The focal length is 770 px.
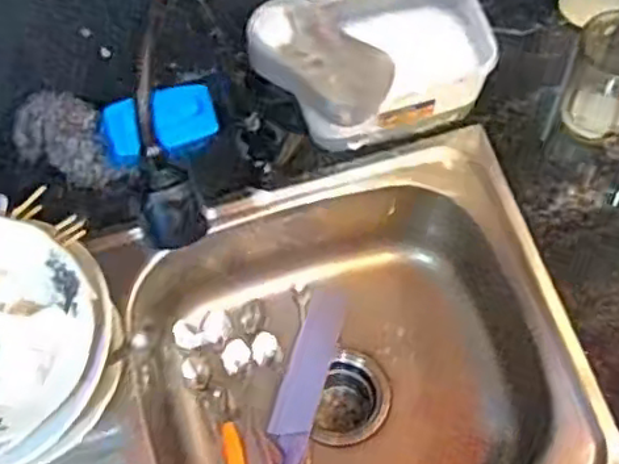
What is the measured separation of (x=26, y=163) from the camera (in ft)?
2.71

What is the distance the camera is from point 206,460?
0.77m

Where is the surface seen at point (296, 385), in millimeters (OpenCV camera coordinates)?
(-14, 166, 810)

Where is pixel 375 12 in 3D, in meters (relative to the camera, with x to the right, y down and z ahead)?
(0.070, -0.225, 0.843)

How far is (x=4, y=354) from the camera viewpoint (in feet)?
1.96

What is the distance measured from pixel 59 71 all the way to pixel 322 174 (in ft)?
0.90

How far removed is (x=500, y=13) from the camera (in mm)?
887

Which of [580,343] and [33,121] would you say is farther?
[33,121]

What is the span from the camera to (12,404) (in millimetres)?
594

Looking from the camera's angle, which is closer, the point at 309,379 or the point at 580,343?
the point at 580,343

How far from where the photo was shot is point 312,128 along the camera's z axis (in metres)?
0.81

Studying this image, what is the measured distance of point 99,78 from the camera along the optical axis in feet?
2.63

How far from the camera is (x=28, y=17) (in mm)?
750

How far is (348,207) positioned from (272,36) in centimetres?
18.2

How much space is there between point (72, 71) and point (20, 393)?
34.1 cm

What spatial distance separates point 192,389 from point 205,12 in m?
0.38

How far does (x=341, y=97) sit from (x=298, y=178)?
124mm

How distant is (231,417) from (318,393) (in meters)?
0.10

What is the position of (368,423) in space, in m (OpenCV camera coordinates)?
(0.064, 0.209, 0.811)

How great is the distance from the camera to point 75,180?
0.81 m
